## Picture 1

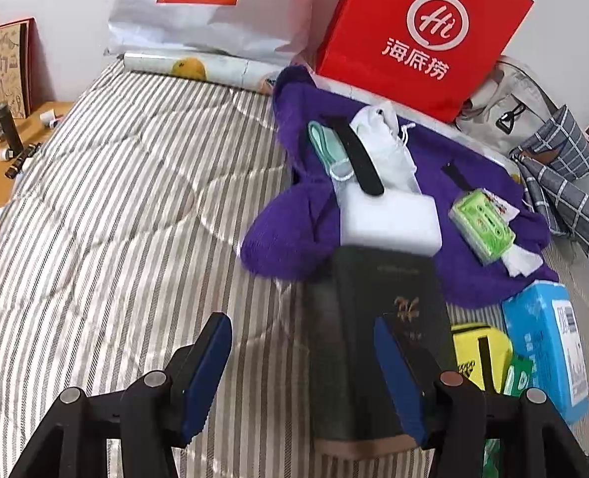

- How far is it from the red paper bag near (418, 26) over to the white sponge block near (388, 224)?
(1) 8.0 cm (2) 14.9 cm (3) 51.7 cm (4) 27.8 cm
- (4)
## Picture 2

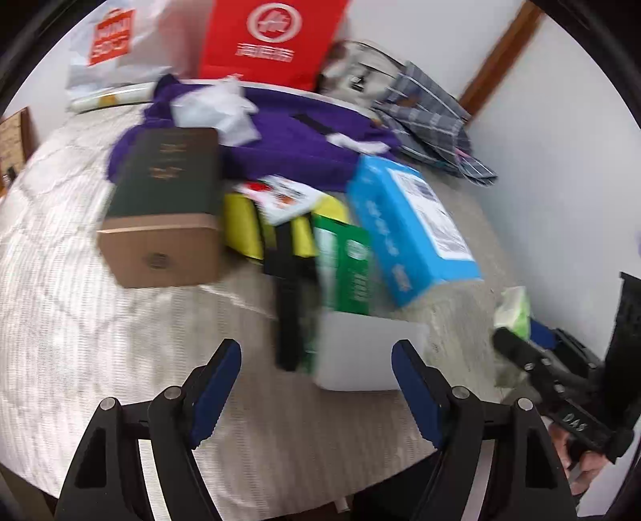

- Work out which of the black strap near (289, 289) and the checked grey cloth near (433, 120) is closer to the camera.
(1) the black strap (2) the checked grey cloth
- (1)
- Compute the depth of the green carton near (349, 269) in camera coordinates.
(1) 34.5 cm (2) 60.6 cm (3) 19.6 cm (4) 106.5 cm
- (3)
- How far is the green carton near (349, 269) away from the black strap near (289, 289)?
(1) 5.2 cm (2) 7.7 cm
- (1)
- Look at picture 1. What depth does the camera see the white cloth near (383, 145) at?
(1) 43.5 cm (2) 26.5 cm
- (2)
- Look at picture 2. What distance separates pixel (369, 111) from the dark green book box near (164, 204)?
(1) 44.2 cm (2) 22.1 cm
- (1)
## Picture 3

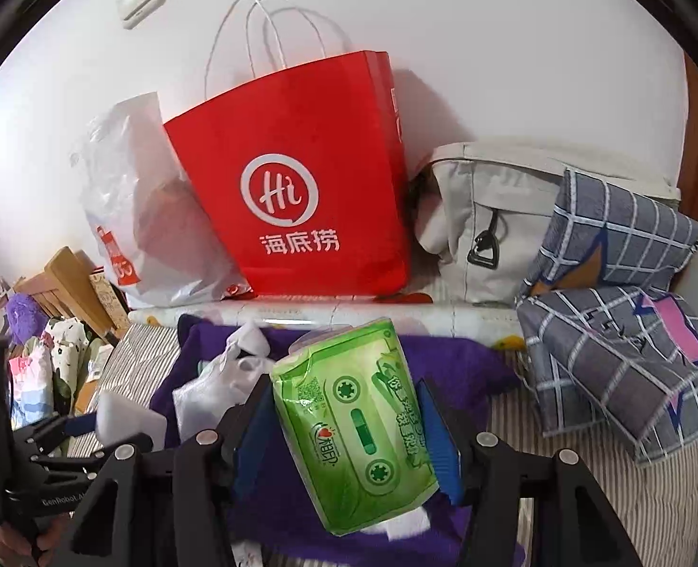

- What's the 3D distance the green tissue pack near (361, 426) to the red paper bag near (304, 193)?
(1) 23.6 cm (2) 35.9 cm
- (1)
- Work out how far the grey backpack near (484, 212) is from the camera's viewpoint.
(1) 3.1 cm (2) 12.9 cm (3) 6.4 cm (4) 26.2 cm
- (4)
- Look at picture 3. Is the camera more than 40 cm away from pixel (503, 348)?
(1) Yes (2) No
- (2)
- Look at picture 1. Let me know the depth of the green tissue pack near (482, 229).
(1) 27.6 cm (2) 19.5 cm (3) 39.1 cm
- (1)
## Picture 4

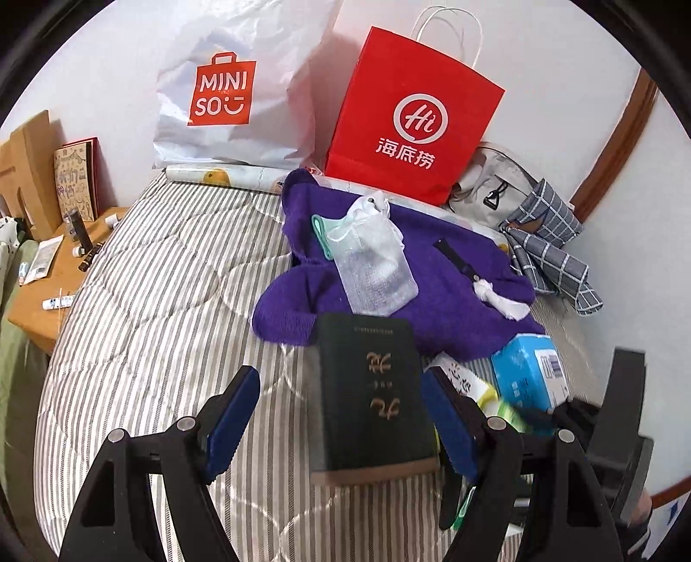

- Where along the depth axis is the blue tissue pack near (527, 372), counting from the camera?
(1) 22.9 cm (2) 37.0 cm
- (1)
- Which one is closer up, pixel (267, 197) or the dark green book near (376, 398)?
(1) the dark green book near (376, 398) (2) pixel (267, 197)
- (1)
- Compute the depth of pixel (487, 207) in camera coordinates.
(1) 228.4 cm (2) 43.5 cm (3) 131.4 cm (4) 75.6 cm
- (2)
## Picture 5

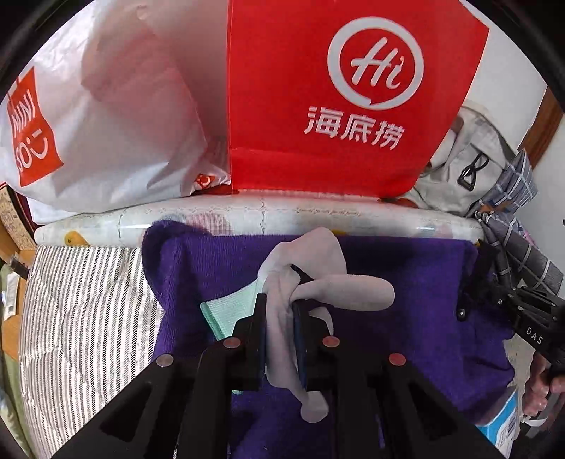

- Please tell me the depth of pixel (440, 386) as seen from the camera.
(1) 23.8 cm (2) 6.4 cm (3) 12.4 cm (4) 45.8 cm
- (3)
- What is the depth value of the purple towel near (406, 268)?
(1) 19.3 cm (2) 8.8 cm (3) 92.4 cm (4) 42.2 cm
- (1)
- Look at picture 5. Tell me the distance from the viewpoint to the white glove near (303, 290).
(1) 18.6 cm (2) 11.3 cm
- (2)
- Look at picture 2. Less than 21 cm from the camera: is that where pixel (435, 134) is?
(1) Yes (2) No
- (2)
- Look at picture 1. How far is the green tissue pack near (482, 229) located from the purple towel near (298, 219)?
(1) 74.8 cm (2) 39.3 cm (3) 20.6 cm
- (3)
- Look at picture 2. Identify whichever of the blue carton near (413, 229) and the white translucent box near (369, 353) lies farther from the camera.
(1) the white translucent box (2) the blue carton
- (2)
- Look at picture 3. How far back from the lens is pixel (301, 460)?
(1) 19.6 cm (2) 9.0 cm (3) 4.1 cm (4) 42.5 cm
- (2)
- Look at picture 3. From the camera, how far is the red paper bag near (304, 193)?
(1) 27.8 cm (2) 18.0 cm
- (1)
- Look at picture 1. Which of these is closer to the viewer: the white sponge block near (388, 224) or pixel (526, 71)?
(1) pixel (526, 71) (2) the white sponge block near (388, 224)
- (2)
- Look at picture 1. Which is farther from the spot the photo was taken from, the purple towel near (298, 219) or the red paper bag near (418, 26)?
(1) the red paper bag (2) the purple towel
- (1)
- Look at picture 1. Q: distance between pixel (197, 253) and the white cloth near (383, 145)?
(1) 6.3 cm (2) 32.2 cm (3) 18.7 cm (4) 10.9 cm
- (3)
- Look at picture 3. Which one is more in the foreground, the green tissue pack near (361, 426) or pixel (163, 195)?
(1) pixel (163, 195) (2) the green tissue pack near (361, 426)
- (2)
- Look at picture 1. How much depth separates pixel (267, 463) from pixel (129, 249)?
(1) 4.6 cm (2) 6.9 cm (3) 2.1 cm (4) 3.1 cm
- (1)
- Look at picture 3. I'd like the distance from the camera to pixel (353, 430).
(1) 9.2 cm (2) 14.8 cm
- (1)
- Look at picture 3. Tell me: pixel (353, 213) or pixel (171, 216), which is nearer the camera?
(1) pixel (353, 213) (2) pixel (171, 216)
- (1)
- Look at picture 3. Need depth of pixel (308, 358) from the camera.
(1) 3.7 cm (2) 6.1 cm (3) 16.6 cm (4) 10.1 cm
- (4)
